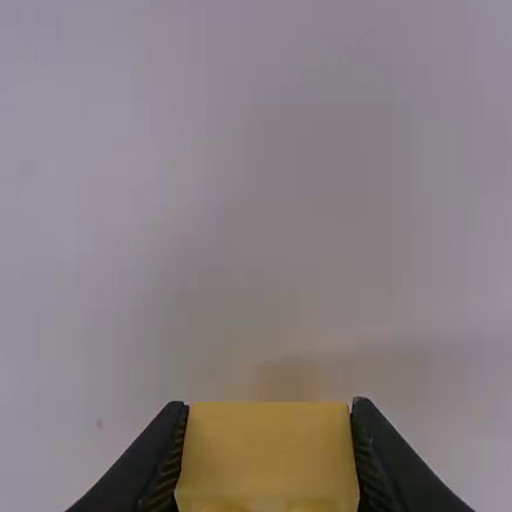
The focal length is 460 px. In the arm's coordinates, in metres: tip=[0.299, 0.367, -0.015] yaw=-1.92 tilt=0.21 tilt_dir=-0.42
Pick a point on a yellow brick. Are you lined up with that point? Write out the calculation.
Yellow brick: at (266, 450)
Spot straight below the gripper: (267, 425)
Error right in the image ≈ 0.000 m
Error up in the image ≈ 0.003 m
Image right, in the arm's axes = (cos(yaw), sin(yaw)) = (cos(-1.92), sin(-1.92)) = (-0.342, -0.940)
Image up, in the arm's axes = (-sin(yaw), cos(yaw)) = (0.940, -0.342)
Move = error right * image right + error up * image up = 0.000 * (-0.342, -0.940) + 0.003 * (0.940, -0.342) = (0.003, -0.001) m
Target = tip + move = (0.299, 0.367) + (0.003, -0.001) = (0.302, 0.366) m
Length of the move = sqrt(0.003^2 + (-0.001)^2) = 0.003 m
Lined up (within 0.02 m)? 0.003 < 0.02, so yes
